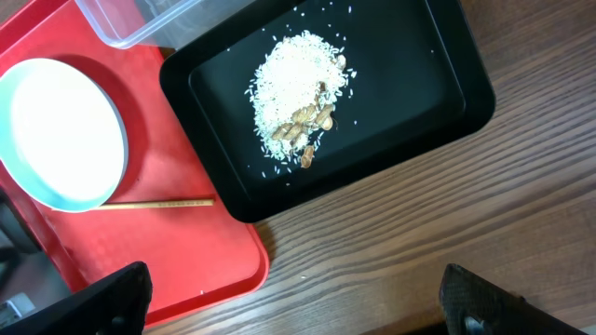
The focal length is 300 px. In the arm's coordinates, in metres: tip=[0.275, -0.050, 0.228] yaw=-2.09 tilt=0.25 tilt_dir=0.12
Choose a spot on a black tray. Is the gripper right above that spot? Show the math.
Black tray: pixel (421, 103)
Spot straight below the gripper: (329, 150)
Error right in the picture ≈ 0.087 m
Error up in the picture ≈ 0.050 m
Picture right, in the arm's axes = (cos(yaw), sin(yaw)) = (cos(-2.09), sin(-2.09)) = (-0.496, -0.868)
Picture up, in the arm's axes = (-sin(yaw), cos(yaw)) = (0.868, -0.496)
Move = error right × picture right + error up × picture up = 0.087 × (-0.496, -0.868) + 0.050 × (0.868, -0.496) = (0.000, -0.100) m
Goal = tip + move = (0.275, -0.050) + (0.000, -0.100) = (0.275, -0.150) m
Distance to move = √(0.000² + (-0.100)²) = 0.100 m
Lined up (within 0.02 m)? 0.100 ≥ 0.02, so no
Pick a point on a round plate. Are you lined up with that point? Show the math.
Round plate: pixel (62, 133)
Spot straight below the gripper: (329, 150)
Error right in the picture ≈ -0.331 m
Error up in the picture ≈ 0.011 m
Picture right, in the arm's axes = (cos(yaw), sin(yaw)) = (cos(-2.09), sin(-2.09)) = (-0.496, -0.868)
Picture up, in the arm's axes = (-sin(yaw), cos(yaw)) = (0.868, -0.496)
Move = error right × picture right + error up × picture up = -0.331 × (-0.496, -0.868) + 0.011 × (0.868, -0.496) = (0.174, 0.282) m
Goal = tip + move = (0.275, -0.050) + (0.174, 0.282) = (0.449, 0.232) m
Distance to move = √(0.174² + 0.282²) = 0.331 m
Lined up (within 0.02 m)? 0.331 ≥ 0.02, so no
